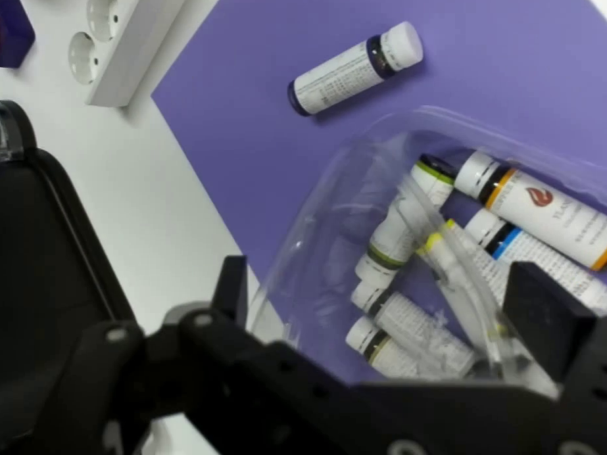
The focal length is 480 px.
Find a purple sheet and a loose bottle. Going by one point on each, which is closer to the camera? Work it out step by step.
Purple sheet: pixel (261, 113), depth ≈ 34.0 cm
Loose bottle: pixel (356, 68), depth ≈ 26.9 cm
Comparison: 26.9 < 34.0
Closer: loose bottle
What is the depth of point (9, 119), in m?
0.512
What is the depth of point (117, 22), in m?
0.380
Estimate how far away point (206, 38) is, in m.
0.356
